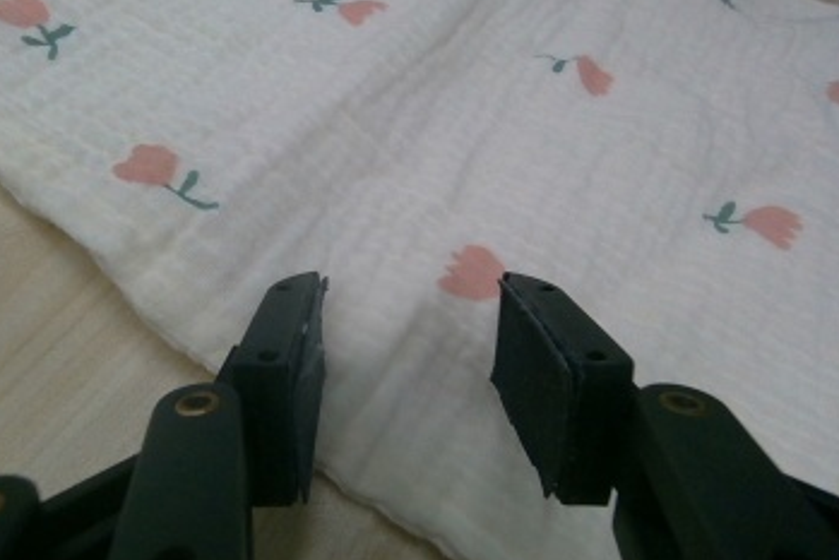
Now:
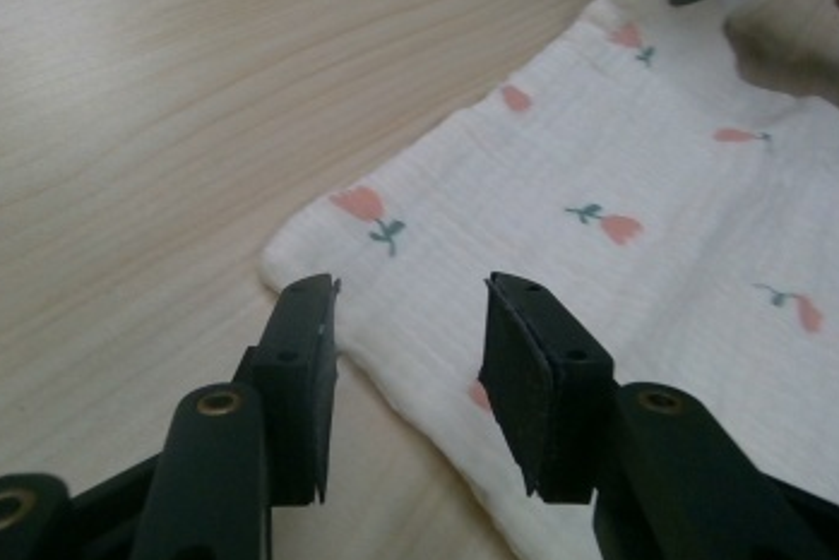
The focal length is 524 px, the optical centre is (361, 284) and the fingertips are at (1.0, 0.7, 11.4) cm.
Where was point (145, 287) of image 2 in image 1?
out of view
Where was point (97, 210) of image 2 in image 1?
out of view
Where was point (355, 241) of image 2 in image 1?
out of view
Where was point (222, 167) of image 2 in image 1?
out of view
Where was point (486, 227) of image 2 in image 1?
[187, 23]
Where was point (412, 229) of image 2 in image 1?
[85, 31]
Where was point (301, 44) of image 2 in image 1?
out of view
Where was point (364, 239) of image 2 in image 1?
[13, 43]
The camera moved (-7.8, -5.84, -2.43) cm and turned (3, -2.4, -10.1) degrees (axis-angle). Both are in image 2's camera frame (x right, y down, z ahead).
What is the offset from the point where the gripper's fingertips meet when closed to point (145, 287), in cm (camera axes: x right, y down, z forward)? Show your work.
In image 1: out of view, so can't triangulate
Depth by eye ≈ 14.9 cm
Right of the camera = (x − centre x) × depth ÷ focal length = (145 − 361) × 14.9 ÷ 524 = -6.1 cm
Down from the camera = (y − centre y) × depth ÷ focal length = (287 − 284) × 14.9 ÷ 524 = 0.1 cm
From the fingertips = (right, down, depth) − fingertips = (-6.1, 0.1, 14.9) − (1.0, 0.7, 11.4) = (-7.1, -0.6, 3.5) cm
Between the fingers? no
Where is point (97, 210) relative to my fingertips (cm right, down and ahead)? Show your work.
In image 1: out of view, so can't triangulate
Depth by eye ≈ 15.7 cm
Right of the camera = (x − centre x) × depth ÷ focal length = (97 − 361) × 15.7 ÷ 524 = -7.9 cm
Down from the camera = (y − centre y) × depth ÷ focal length = (210 − 284) × 15.7 ÷ 524 = -2.2 cm
From the fingertips = (right, down, depth) − fingertips = (-7.9, -2.2, 15.7) − (1.0, 0.7, 11.4) = (-8.9, -2.9, 4.3) cm
Between the fingers? no
